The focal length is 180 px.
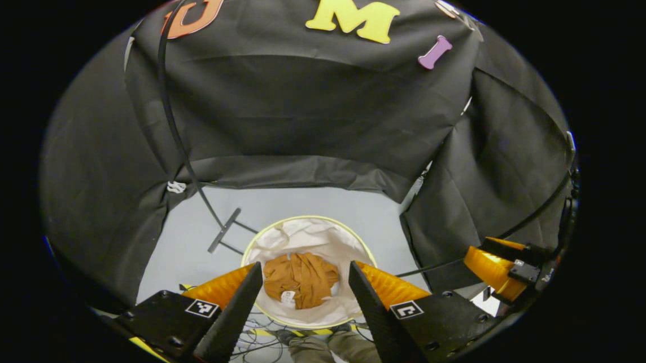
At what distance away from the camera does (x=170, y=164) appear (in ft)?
2.405

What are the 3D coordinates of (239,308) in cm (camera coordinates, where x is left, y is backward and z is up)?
(5.2, -7.9, -9.2)

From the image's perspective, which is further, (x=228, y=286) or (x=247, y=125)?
(x=247, y=125)

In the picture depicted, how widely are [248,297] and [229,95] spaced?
2.545 feet

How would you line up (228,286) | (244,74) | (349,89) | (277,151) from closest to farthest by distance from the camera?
(228,286) < (244,74) < (349,89) < (277,151)

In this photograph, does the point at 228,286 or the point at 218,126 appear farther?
the point at 218,126

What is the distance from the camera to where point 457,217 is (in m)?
0.697

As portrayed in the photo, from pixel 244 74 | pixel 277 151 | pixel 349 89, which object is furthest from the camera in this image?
pixel 277 151

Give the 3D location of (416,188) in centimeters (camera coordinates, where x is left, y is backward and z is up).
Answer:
(-67.8, -118.4, -5.2)

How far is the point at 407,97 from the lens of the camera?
0.667 metres

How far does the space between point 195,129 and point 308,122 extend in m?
0.545

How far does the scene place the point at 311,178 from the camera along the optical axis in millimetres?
1060

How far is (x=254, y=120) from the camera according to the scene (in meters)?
0.712

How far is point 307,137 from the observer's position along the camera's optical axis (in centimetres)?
83.2

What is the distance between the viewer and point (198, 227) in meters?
0.812

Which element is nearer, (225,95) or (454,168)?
(225,95)

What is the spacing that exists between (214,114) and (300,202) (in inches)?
28.89

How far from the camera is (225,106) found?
62.5cm

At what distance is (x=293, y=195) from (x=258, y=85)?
0.739m

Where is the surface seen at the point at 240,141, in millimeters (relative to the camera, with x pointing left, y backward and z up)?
(391, -786, 225)

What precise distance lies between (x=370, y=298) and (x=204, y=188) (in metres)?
1.182

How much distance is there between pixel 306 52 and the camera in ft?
1.657

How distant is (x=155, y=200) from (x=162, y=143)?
40.0 cm
